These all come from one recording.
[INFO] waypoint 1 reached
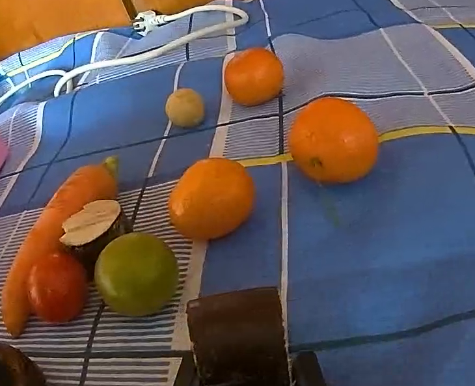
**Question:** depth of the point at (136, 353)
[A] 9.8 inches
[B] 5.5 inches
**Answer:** B

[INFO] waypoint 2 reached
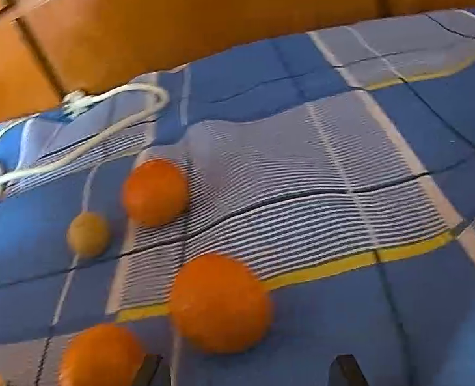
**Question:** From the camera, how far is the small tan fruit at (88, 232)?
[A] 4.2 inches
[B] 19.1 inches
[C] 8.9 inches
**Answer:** C

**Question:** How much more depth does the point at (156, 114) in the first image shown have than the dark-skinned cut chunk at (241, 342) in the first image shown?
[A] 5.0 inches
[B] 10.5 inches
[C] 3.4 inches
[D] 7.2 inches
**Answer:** D

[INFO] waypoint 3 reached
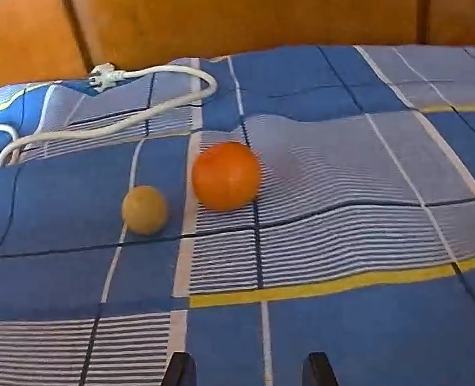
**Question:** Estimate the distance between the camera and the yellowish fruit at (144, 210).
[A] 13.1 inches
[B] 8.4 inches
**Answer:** B

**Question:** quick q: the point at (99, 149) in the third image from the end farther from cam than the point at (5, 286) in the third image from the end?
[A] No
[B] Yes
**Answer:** B

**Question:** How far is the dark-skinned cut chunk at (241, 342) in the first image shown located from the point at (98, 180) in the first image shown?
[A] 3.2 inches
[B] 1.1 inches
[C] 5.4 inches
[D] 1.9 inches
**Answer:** C

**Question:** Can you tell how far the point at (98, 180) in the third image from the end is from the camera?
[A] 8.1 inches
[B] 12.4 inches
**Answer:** A

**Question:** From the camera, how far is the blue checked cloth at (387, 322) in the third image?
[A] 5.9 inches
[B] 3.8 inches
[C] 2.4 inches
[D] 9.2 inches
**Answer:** A

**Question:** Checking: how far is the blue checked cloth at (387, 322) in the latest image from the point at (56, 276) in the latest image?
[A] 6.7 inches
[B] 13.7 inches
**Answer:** A

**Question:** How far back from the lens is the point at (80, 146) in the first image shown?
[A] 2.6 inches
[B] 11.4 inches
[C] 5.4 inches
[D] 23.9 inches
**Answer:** B

